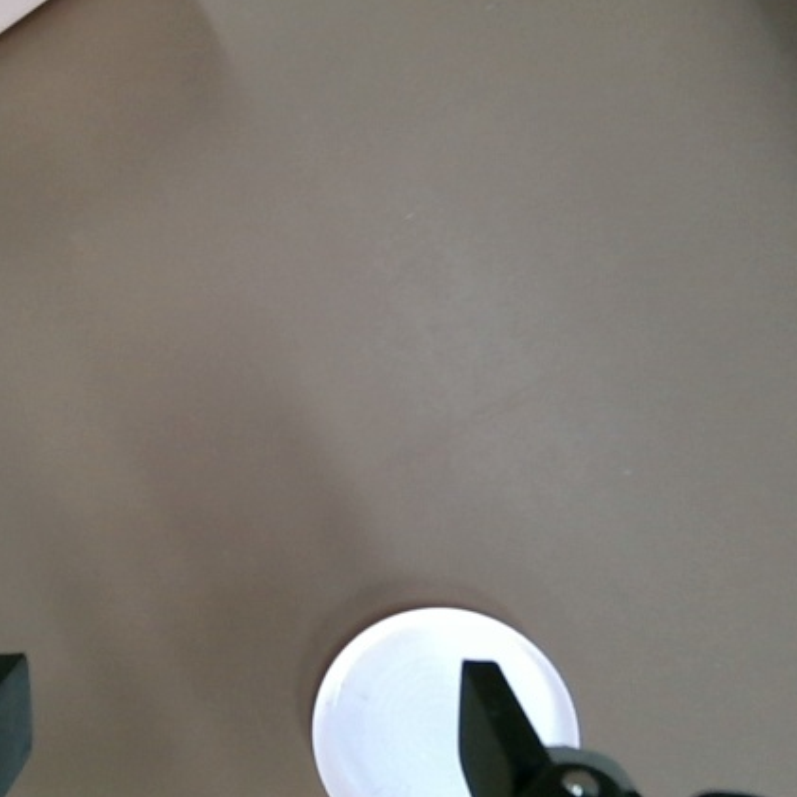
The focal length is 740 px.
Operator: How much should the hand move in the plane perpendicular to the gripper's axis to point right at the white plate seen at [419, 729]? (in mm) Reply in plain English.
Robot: Shift it 101 mm right and 215 mm down.
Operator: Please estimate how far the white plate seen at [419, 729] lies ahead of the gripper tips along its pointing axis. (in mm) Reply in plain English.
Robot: 344 mm.
